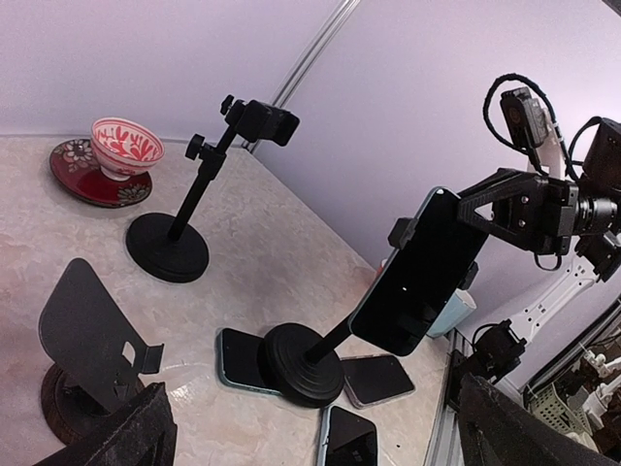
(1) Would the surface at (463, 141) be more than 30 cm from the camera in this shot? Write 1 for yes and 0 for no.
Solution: 1
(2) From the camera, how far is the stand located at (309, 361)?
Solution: 37.9 cm
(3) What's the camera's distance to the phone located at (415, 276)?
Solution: 27.4 cm
